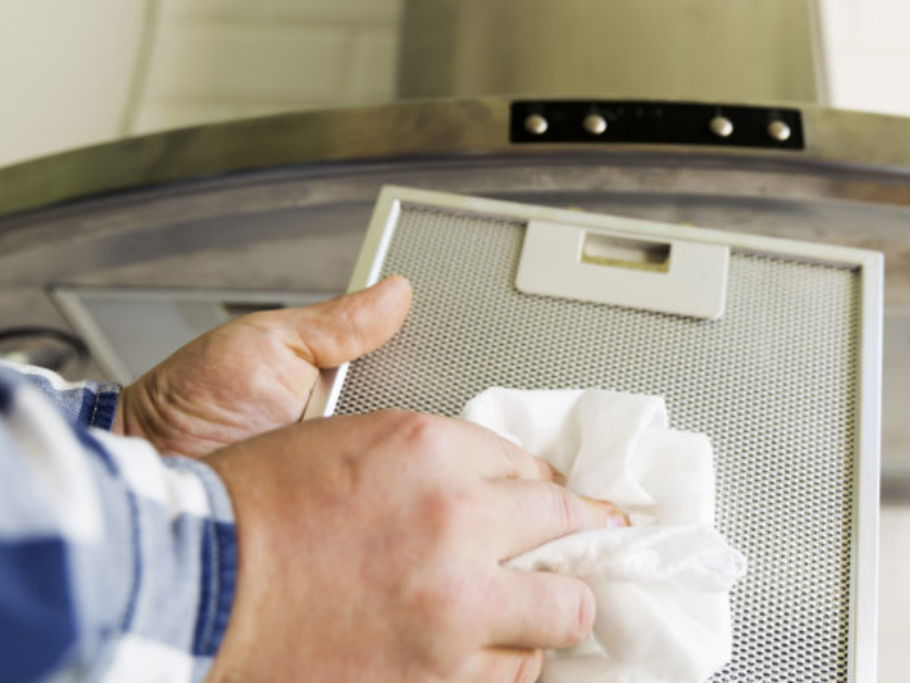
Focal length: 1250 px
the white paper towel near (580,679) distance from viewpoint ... 48.3 cm
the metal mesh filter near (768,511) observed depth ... 54.3 cm
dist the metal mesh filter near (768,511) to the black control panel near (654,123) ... 24.8 cm
